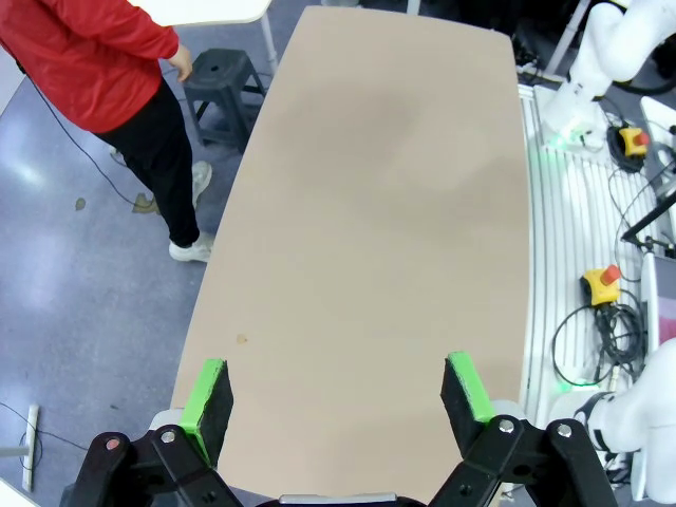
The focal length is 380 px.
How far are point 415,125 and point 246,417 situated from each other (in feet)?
2.200

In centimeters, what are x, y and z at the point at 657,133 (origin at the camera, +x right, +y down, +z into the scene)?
(104.6, -41.5, 88.0)

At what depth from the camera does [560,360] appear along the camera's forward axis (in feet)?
2.413

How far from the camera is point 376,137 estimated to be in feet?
2.537

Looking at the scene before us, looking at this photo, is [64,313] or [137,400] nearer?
[137,400]

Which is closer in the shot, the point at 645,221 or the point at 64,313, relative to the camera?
the point at 645,221

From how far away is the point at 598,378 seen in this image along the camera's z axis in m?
0.672

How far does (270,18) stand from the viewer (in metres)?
2.232

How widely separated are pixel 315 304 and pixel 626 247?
840mm

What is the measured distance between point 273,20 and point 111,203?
1592 millimetres

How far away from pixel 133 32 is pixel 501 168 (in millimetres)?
846

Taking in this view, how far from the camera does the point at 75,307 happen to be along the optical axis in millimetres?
1599

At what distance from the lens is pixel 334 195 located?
730mm

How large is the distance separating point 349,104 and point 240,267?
1.420ft

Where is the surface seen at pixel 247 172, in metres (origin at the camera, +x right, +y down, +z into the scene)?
(-0.182, -0.180, 0.755)

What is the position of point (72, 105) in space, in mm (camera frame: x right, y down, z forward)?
(-688, -405, 769)

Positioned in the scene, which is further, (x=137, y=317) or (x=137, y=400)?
(x=137, y=317)

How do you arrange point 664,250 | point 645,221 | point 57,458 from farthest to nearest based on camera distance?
point 57,458 → point 664,250 → point 645,221

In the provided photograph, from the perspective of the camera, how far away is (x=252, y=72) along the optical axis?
5.182ft

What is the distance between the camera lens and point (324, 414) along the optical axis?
1.960 ft

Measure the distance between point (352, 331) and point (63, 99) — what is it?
3.001 feet

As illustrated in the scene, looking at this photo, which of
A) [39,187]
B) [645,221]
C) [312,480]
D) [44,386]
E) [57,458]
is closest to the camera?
[312,480]

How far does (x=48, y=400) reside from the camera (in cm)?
144.5
